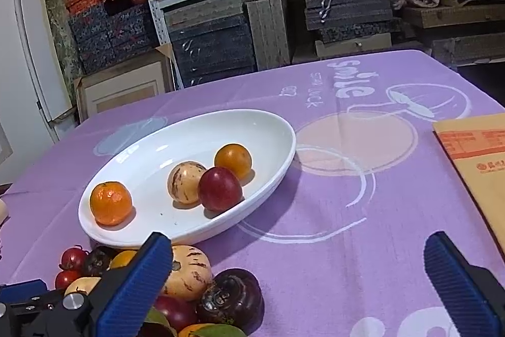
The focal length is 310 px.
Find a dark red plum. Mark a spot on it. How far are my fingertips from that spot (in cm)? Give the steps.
Where the fingertips would meet: at (300, 235), depth ~ 12.9 cm
Dark red plum: at (221, 188), depth ~ 25.9 cm
Forward = object depth - fingertip depth = 25.9 - 12.9 = 13.0 cm
Right of the fingertips ~ -6.6 cm
Down from the fingertips ~ -0.3 cm
Straight-line distance = sqrt(forward**2 + right**2 + down**2) = sqrt(13.0**2 + (-6.6)**2 + (-0.3)**2) = 14.6 cm
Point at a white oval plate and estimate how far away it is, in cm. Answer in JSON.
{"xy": [262, 140], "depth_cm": 37.4}
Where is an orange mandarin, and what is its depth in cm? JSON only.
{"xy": [111, 204], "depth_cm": 26.7}
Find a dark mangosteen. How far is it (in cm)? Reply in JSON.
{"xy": [232, 296], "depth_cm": 17.9}
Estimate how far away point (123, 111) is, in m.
0.74
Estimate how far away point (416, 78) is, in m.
0.53
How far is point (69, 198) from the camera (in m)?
0.37
